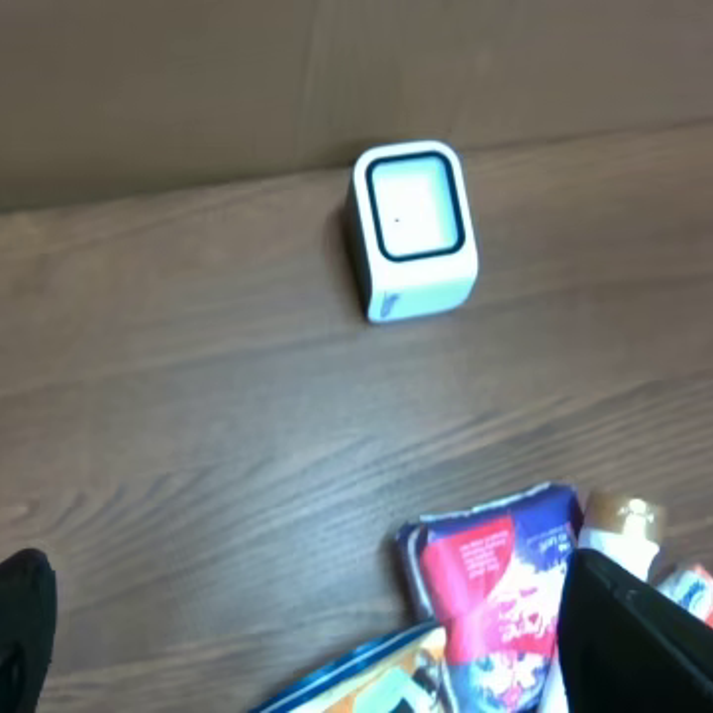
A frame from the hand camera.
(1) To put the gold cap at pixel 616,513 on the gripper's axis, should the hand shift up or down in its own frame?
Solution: down
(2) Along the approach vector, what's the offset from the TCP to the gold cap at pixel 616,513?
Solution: 25.6 centimetres
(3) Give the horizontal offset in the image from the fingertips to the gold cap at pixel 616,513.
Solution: right: 20.7 centimetres
